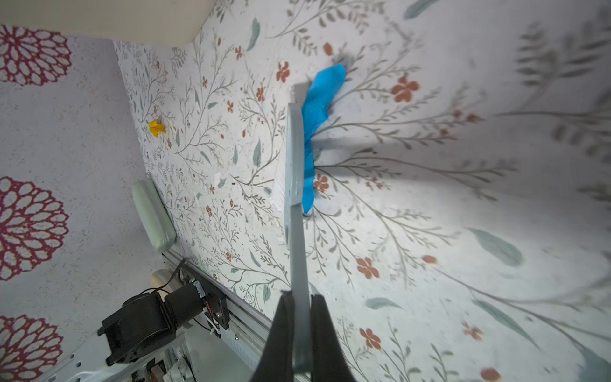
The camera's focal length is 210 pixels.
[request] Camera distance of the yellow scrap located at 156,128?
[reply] Looks like 15.9 in.
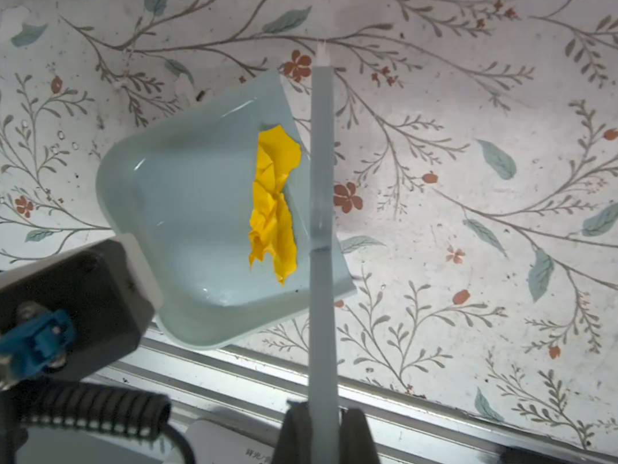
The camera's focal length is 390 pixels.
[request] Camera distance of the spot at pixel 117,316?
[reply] Looks like 4.7 in.
